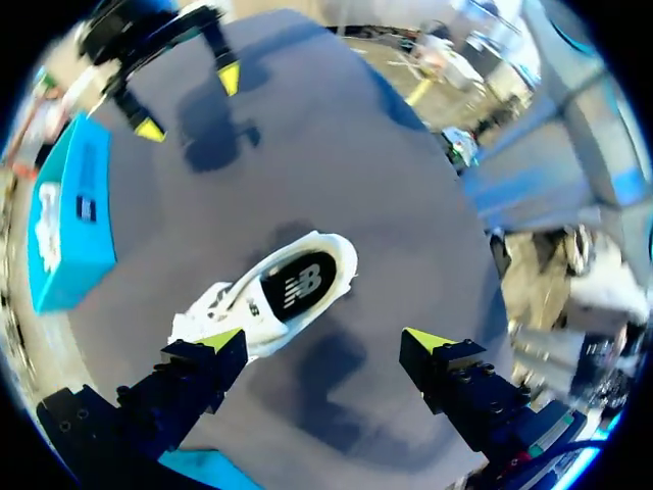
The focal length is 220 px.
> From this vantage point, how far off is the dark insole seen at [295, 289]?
The depth of the dark insole seen at [295, 289] is 24 centimetres.
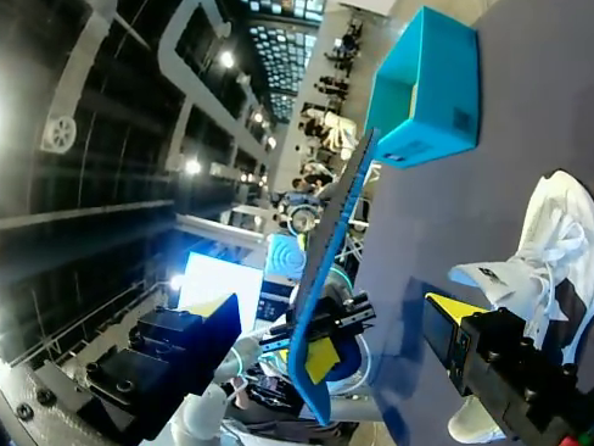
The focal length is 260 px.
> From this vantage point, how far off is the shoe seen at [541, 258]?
The depth of the shoe seen at [541, 258] is 14 centimetres.
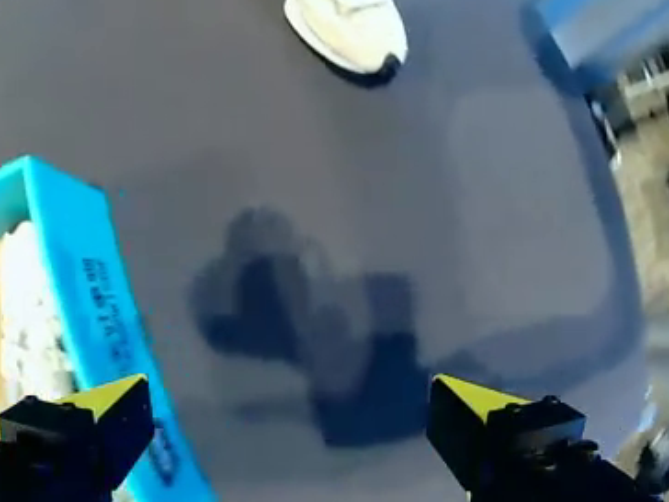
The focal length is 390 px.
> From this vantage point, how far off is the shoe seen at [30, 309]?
The depth of the shoe seen at [30, 309] is 26 centimetres.
